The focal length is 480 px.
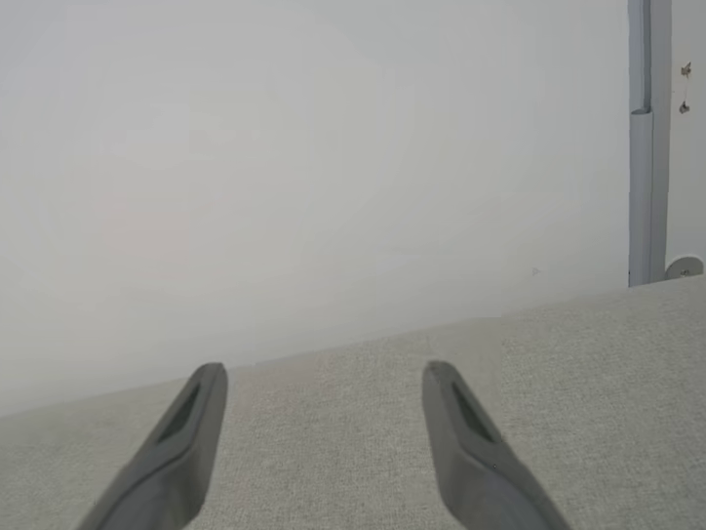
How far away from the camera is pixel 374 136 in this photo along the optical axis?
520 millimetres

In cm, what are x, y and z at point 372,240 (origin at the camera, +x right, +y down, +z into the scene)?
(2.1, -2.8, 57.0)

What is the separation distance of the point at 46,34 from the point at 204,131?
18.3 cm

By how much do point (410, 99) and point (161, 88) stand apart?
10.14 inches

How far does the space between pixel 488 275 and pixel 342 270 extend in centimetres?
17.2

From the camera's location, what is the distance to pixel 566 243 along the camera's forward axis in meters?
0.572

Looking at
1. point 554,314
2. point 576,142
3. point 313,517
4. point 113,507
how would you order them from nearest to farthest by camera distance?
1. point 113,507
2. point 313,517
3. point 554,314
4. point 576,142

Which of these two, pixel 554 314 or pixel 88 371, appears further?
pixel 88 371

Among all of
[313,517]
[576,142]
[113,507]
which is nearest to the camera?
[113,507]

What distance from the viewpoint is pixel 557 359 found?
349 mm

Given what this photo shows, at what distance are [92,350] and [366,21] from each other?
0.538m

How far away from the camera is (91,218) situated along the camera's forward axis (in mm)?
554

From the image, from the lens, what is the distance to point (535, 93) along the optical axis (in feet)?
1.658

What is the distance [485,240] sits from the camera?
0.570 meters

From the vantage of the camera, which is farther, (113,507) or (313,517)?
(313,517)

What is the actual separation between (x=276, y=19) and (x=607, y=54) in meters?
0.322

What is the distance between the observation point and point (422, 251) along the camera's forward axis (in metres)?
0.575

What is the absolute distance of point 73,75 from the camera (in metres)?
0.488

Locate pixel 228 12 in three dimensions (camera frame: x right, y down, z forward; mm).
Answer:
(-121, -245, 468)

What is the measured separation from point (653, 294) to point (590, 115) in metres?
0.209

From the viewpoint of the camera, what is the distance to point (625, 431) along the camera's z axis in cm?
27.9

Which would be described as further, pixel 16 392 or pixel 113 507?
pixel 16 392

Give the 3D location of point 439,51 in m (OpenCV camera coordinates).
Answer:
(0.083, -0.208, 0.487)
